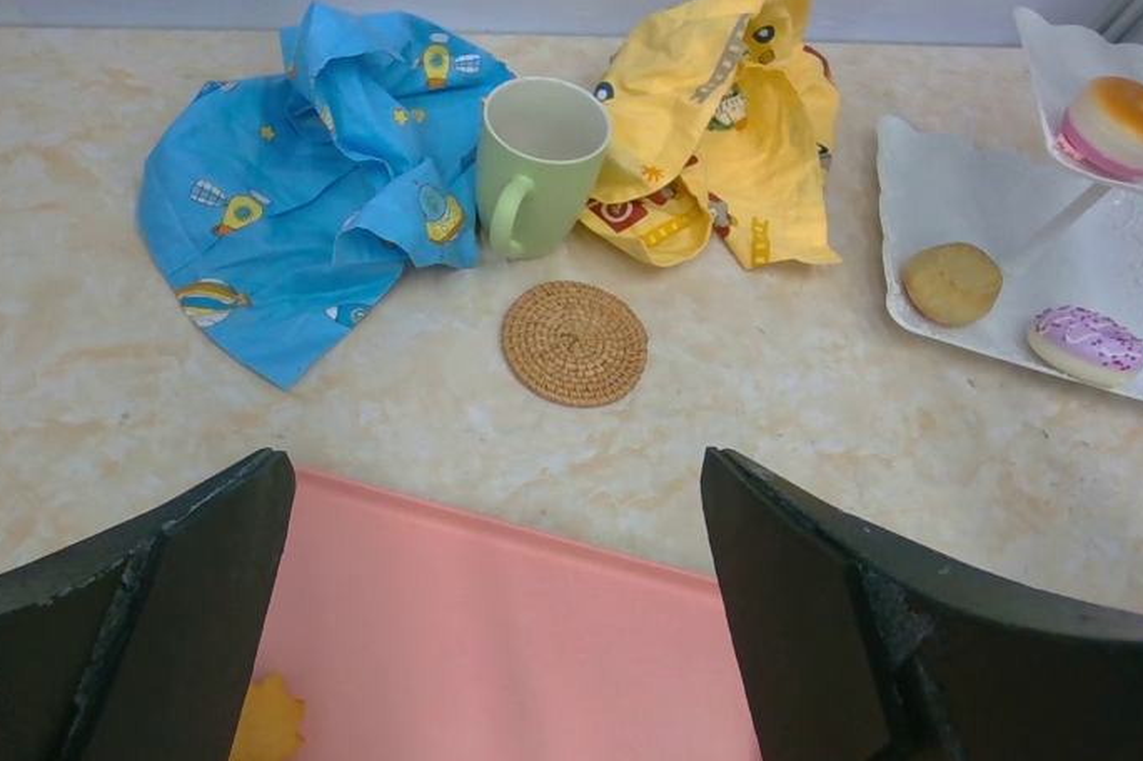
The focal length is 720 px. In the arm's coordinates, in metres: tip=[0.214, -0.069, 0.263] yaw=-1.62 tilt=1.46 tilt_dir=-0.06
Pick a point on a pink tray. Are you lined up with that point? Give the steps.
Pink tray: at (484, 648)
Going straight down, the gripper lands at: (431, 690)
Error right in the picture ≈ 0.026 m
Error up in the picture ≈ 0.021 m
Picture right, in the arm's axes = (cos(yaw), sin(yaw)) = (cos(-1.62), sin(-1.62)) = (-0.049, -0.999)
Picture up, in the arm's axes = (-sin(yaw), cos(yaw)) = (0.999, -0.049)
Move = error right × picture right + error up × picture up = 0.026 × (-0.049, -0.999) + 0.021 × (0.999, -0.049) = (0.020, -0.027) m
Target = tip + move = (0.214, -0.069) + (0.020, -0.027) = (0.234, -0.096) m
Distance to move = √(0.020² + (-0.027)²) = 0.034 m
Lined up (within 0.02 m)? 0.034 ≥ 0.02, so no
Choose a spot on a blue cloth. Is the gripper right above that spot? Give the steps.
Blue cloth: at (307, 172)
Going straight down, the gripper lands at: (431, 690)
Error right in the picture ≈ -0.106 m
Error up in the picture ≈ 0.335 m
Picture right, in the arm's axes = (cos(yaw), sin(yaw)) = (cos(-1.62), sin(-1.62)) = (-0.049, -0.999)
Picture up, in the arm's axes = (-sin(yaw), cos(yaw)) = (0.999, -0.049)
Move = error right × picture right + error up × picture up = -0.106 × (-0.049, -0.999) + 0.335 × (0.999, -0.049) = (0.340, 0.089) m
Target = tip + move = (0.214, -0.069) + (0.340, 0.089) = (0.554, 0.020) m
Distance to move = √(0.340² + 0.089²) = 0.351 m
Lined up (within 0.02 m)? 0.351 ≥ 0.02, so no
